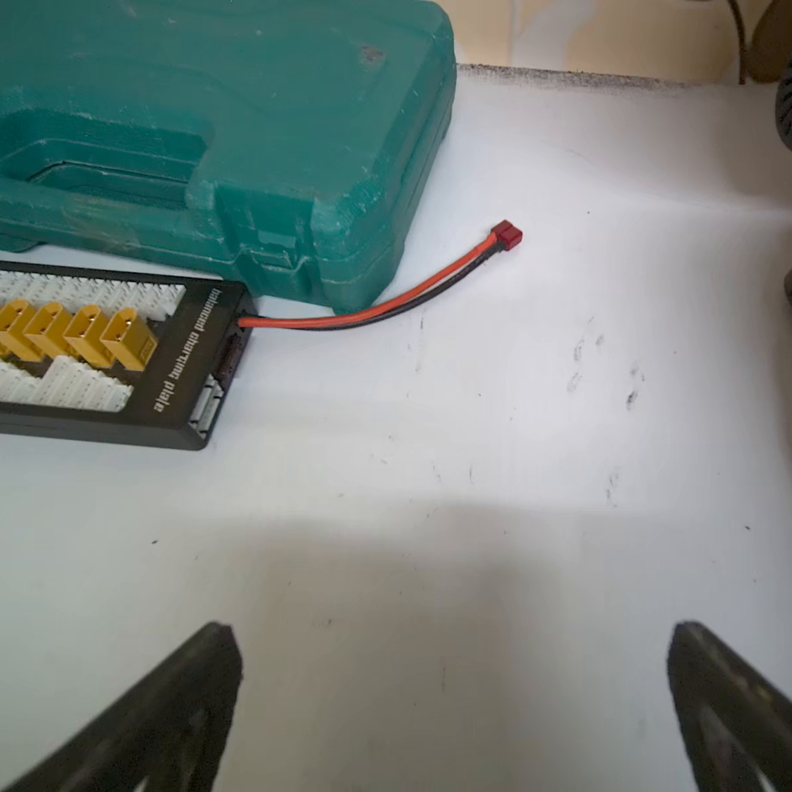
1. the red plug at pixel (506,232) less than 0.5 meters from the end effector fingertips
Format: JSON
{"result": true}
